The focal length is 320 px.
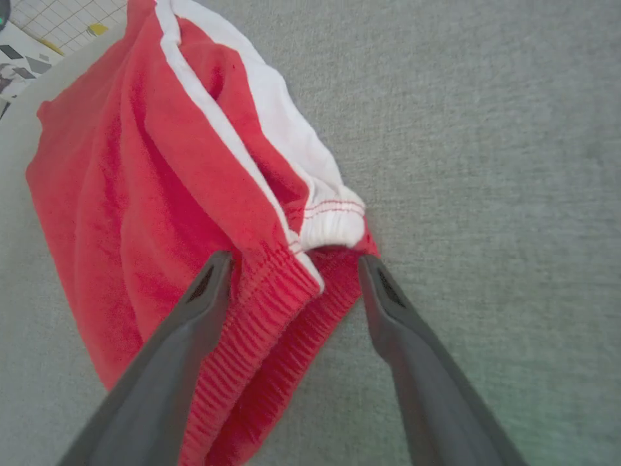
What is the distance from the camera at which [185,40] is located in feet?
0.602

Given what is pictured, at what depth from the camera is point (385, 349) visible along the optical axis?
0.081 metres

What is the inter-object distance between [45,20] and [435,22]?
4.088ft

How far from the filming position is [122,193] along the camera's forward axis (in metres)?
0.169

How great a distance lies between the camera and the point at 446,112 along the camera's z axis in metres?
0.120

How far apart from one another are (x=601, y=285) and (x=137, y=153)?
0.184 m

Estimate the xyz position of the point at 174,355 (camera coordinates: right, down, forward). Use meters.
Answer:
(-0.029, 0.026, 0.066)

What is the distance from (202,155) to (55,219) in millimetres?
140

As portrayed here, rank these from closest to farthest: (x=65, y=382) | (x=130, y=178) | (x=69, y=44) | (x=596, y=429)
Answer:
(x=596, y=429)
(x=130, y=178)
(x=65, y=382)
(x=69, y=44)

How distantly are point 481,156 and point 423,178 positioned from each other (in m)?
0.019

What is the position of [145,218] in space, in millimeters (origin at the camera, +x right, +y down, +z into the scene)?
(-73, -6, 136)

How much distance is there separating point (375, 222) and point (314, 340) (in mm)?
47

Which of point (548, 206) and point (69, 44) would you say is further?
point (69, 44)

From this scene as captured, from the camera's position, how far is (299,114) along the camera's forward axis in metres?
0.144

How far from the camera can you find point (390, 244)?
4.54 inches

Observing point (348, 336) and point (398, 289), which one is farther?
point (348, 336)

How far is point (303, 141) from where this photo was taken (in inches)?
5.35

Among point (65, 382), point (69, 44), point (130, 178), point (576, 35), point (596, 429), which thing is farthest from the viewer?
point (69, 44)

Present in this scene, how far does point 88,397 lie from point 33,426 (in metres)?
0.067

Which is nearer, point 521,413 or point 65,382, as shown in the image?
point 521,413

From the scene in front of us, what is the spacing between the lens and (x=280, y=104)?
0.146 metres

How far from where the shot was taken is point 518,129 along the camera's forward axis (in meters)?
0.108

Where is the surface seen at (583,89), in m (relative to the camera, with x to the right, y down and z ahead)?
(0.085, -0.045, 0.104)
